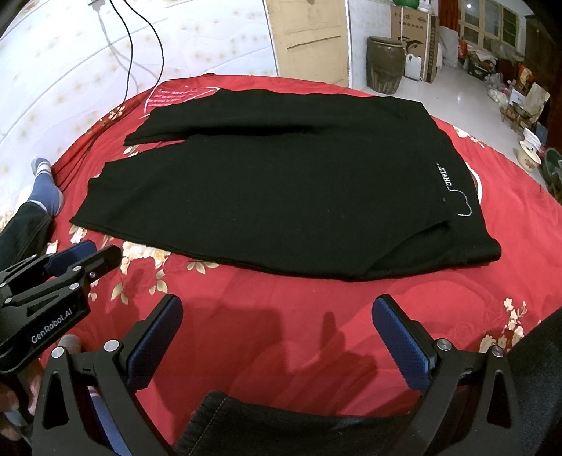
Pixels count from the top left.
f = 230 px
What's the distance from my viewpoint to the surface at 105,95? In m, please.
Roughly 0.395 metres.

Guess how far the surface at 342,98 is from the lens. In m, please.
About 0.327 metres.

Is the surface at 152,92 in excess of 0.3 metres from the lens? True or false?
True.

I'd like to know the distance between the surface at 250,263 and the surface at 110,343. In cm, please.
Estimated: 13.6 centimetres.

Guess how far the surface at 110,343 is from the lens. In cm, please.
Maybe 5.8 centimetres.

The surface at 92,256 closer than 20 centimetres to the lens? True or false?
True.

